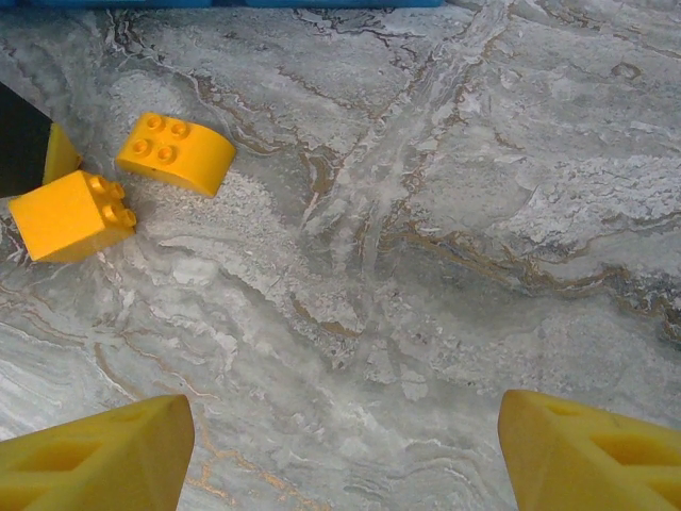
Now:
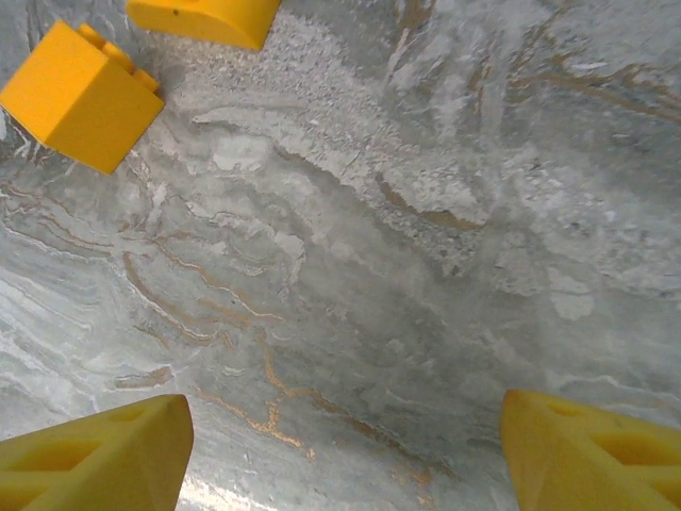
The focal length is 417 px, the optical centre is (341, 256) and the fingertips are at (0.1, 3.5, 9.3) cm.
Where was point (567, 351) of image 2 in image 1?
[410, 422]
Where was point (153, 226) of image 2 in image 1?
[122, 323]
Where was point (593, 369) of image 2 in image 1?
[426, 435]
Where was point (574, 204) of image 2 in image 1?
[418, 321]
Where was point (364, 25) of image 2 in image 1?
[288, 186]
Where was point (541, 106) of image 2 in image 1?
[400, 254]
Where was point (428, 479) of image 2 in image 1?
out of view
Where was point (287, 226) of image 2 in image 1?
[225, 328]
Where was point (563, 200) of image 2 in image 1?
[411, 318]
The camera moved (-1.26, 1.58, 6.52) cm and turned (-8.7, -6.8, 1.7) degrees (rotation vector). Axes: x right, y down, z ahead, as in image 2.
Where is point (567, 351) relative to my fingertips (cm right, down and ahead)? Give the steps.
In image 1: (410, 422)
Lens distortion: small
Without the rotation = (410, 422) rotated by (8.7, 6.8, -1.7) degrees = (462, 353)
Shift in x = 462 - 567 = -105 px
Pixels from centre = 462 - 341 = 121 px
Depth = (focal length * move right - pixels from centre * move ahead) / shift = (417 * (-1.26) - 121 * 6.52) / (-105) = (-525.42 - 788.92) / (-105) = -1314.34 / (-105) = 12.5 cm
Right of the camera = (x - centre x) * depth / focal length = (567 - 341) * 12.5 / 417 = 6.8 cm
Down from the camera = (y - centre y) * depth / focal length = (351 - 256) * 12.5 / 417 = 2.8 cm
Offset = (right, down, depth) - fingertips = (6.8, 2.8, 12.5) - (0.1, 3.5, 9.3) = (6.7, -0.7, 3.2) cm
Between the fingers? no
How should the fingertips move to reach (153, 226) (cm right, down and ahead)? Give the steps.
In image 1: (122, 323)
Lens distortion: small
Without the rotation = (122, 323) rotated by (8.7, 6.8, -1.7) degrees = (185, 263)
Shift in y = 263 - 226 = 37 px
Pixels from centre = 263 - 256 = 7 px
Depth = (focal length * move down - pixels from centre * move ahead) / shift = (417 * 1.58 - 7 * 6.52) / 37 = (658.86 - 45.64) / 37 = 613.22 / 37 = 16.6 cm
Right of the camera = (x - centre x) * depth / focal length = (153 - 341) * 16.6 / 417 = -7.5 cm
Down from the camera = (y - centre y) * depth / focal length = (226 - 256) * 16.6 / 417 = -1.2 cm
Offset = (right, down, depth) - fingertips = (-7.5, -1.2, 16.6) - (0.1, 3.5, 9.3) = (-7.6, -4.7, 7.3) cm
Between the fingers? no
